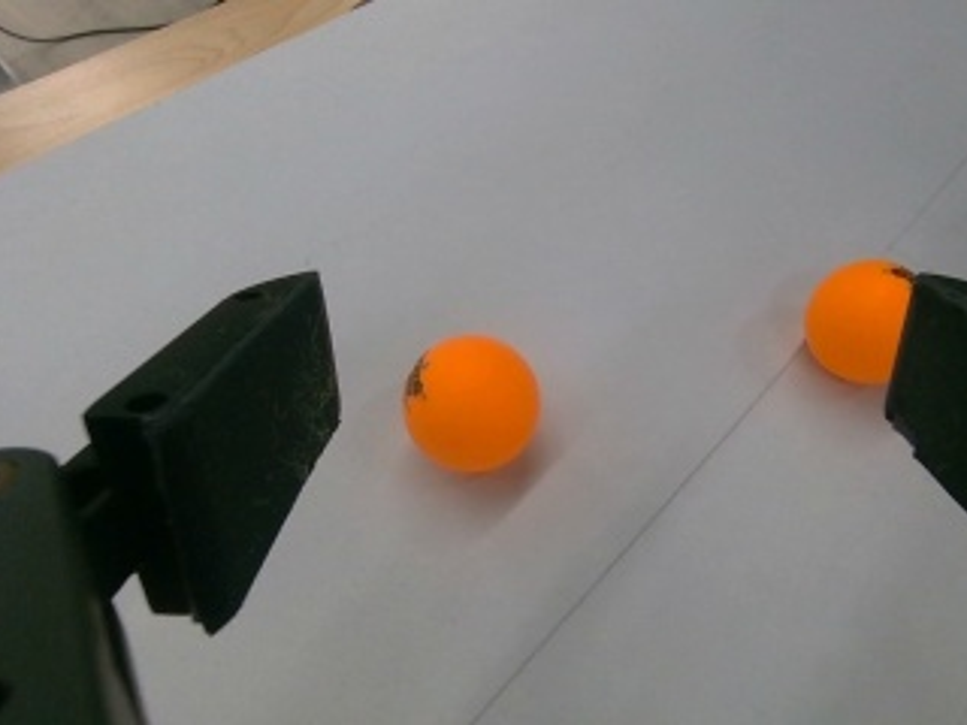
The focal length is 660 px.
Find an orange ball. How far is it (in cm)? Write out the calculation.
Pixel: (469, 400)
Opposite edges: (472, 336), (472, 472)
Size in pixels = 472 - 336 = 136 px
Physical size ≈ 3.8 cm
Distance = focal length * physical size / size in pixels = 660 * 3.8 / 136 = 18.4 cm
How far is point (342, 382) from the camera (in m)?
0.220
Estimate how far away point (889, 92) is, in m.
0.325
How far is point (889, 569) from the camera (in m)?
0.188
